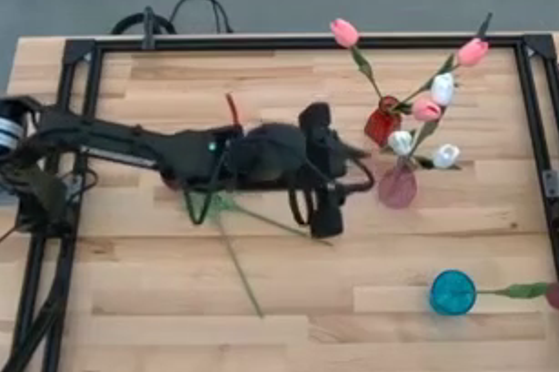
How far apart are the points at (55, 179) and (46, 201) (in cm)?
4.1
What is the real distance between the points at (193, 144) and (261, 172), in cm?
9.6
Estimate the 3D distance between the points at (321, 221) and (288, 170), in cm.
8.2
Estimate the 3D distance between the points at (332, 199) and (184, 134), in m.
0.22
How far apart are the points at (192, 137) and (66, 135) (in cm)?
14.8
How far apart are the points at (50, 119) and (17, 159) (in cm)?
6.1
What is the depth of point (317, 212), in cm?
78.9
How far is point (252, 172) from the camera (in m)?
0.72
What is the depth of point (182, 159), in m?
0.72
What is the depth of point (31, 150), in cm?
66.8
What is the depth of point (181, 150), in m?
0.72
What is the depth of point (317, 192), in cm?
80.4
